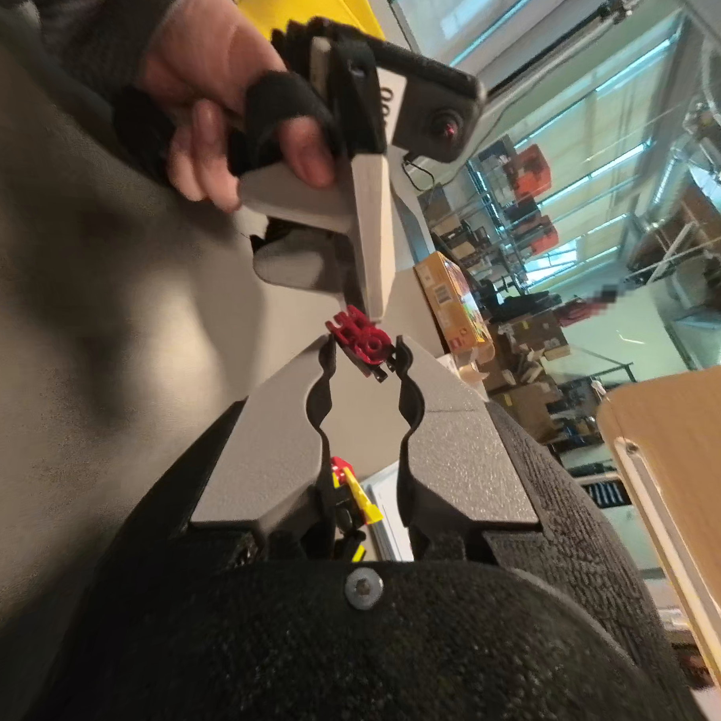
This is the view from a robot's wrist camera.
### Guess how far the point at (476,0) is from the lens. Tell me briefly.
I'd say 247 cm.

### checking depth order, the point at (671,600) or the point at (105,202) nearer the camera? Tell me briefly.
It looks like the point at (105,202) is nearer.

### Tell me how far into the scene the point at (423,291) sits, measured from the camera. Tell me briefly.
Somewhere near 52 cm.

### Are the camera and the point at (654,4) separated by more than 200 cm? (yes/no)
yes

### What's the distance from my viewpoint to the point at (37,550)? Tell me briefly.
Around 9 cm.

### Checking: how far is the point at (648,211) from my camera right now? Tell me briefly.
That's 481 cm.

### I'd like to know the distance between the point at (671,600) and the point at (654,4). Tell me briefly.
About 492 cm, straight-line.

